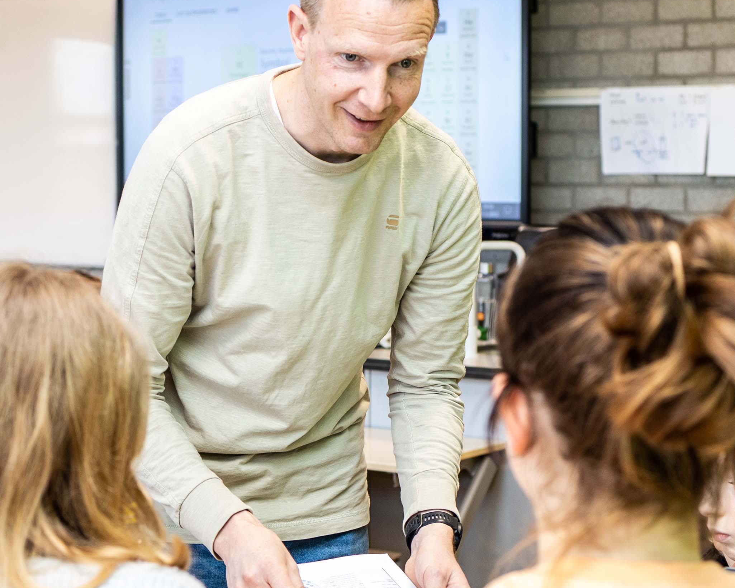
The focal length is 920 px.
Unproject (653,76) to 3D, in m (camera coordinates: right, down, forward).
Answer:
(1.00, -0.76, 3.19)

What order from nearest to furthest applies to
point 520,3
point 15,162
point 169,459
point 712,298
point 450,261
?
point 712,298, point 169,459, point 450,261, point 520,3, point 15,162

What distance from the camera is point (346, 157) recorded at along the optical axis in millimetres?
1389

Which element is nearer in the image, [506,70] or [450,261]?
[450,261]

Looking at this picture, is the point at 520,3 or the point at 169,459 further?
the point at 520,3

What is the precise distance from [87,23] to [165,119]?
2807mm

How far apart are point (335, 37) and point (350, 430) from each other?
2.05 ft

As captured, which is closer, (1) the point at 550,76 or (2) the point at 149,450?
(2) the point at 149,450

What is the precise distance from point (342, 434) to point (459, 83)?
195 centimetres

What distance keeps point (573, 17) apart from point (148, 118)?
5.41 ft

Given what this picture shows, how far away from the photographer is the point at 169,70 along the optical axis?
3.53 meters

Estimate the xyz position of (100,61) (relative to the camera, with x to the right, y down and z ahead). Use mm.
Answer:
(-1120, -976, 3859)

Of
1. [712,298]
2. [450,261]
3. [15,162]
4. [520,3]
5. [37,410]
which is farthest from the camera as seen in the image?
[15,162]

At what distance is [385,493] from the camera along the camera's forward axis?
8.95 ft

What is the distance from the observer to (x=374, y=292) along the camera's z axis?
1.42 meters

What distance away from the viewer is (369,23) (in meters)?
1.21

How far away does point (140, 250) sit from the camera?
1267 mm

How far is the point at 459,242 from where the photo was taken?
4.84 feet

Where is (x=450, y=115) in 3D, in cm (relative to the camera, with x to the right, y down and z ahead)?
(29, -62, 317)

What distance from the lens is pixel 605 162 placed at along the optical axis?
324 cm

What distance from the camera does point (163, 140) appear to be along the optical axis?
4.25 feet

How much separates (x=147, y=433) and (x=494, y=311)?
1983mm

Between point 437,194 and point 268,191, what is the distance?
0.91ft
